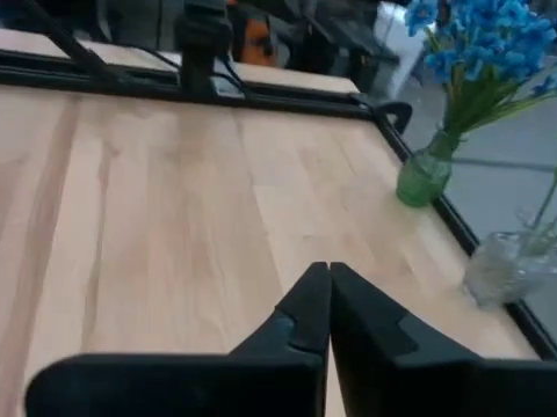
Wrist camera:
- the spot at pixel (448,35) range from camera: 1.4 ft
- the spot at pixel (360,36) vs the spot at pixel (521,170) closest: the spot at pixel (360,36)
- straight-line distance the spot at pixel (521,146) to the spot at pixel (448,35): 10.3 ft
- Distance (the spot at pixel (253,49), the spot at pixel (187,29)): 5.3 ft
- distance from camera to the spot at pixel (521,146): 9.8 ft
